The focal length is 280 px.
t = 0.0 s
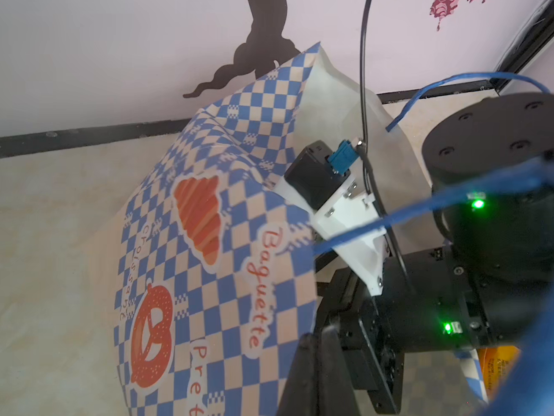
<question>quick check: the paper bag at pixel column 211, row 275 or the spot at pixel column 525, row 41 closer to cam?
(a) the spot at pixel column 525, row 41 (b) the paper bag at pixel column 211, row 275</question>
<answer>(b)</answer>
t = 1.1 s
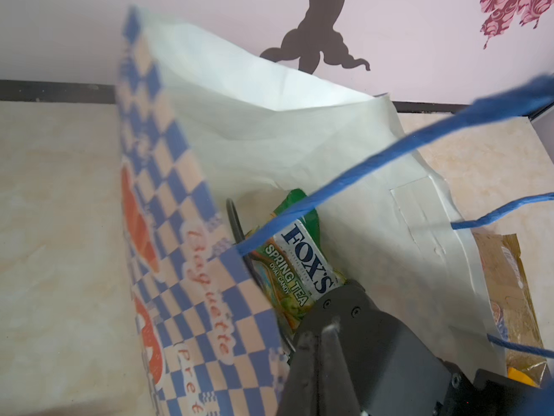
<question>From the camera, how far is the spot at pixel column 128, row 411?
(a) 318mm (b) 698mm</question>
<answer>(a)</answer>
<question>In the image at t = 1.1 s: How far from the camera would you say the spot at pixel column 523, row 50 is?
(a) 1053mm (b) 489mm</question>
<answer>(b)</answer>
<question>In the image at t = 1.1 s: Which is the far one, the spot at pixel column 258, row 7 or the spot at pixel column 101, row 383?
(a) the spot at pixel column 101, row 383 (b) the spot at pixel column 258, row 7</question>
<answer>(b)</answer>
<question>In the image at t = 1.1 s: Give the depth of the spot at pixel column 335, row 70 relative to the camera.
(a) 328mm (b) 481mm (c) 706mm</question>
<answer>(b)</answer>
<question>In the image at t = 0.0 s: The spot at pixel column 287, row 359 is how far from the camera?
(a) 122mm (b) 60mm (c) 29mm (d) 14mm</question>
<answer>(a)</answer>
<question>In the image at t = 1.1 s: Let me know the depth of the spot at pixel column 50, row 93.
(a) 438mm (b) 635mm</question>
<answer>(a)</answer>
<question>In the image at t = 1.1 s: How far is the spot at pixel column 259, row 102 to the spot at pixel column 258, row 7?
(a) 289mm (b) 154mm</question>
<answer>(a)</answer>
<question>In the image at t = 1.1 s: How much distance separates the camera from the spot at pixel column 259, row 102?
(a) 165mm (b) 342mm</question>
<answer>(a)</answer>
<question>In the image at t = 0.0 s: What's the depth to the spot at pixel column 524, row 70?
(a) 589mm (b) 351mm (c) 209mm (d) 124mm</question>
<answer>(a)</answer>
